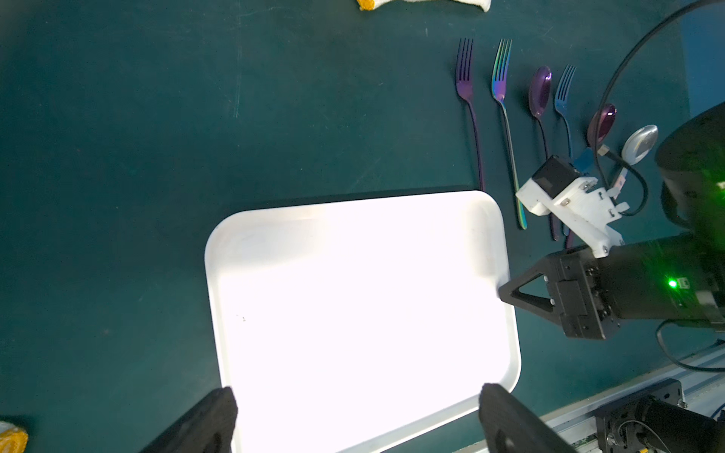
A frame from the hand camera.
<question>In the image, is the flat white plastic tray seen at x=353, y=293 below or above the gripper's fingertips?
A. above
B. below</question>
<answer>A</answer>
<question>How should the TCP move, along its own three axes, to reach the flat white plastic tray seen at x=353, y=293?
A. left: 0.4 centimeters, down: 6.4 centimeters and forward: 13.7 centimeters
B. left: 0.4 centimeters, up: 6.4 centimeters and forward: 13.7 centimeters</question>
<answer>A</answer>
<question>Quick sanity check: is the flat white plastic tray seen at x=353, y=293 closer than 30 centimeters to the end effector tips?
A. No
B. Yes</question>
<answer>B</answer>
